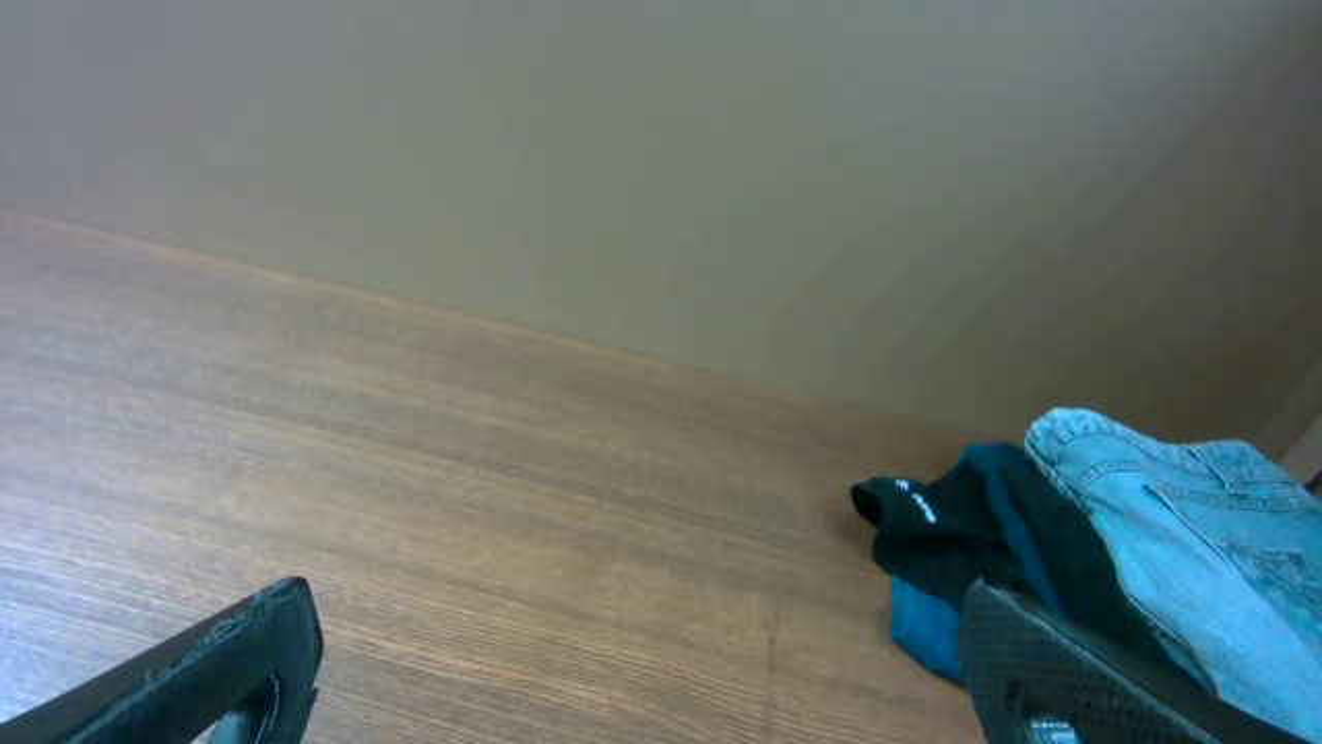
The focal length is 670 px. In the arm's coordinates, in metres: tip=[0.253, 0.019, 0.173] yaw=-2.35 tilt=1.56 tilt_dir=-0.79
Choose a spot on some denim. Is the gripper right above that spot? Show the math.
Denim: pixel (1228, 633)
Spot straight below the gripper: below the image
Gap right in the image: about 0.282 m
Gap up in the image: about 0.147 m
Image right, in the arm's axes = (cos(yaw), sin(yaw)) = (cos(-2.35), sin(-2.35)) = (-0.703, -0.711)
Image up, in the arm's axes = (-sin(yaw), cos(yaw)) = (0.711, -0.703)
Move = gap right * image right + gap up * image up = 0.282 * (-0.703, -0.711) + 0.147 * (0.711, -0.703) = (-0.094, -0.304) m
New position = tip + move = (0.253, 0.019) + (-0.094, -0.304) = (0.159, -0.285) m
Length of the move = sqrt((-0.094)^2 + (-0.304)^2) = 0.318 m
Lined up (within 0.02 m)? 0.318 >= 0.02, so no
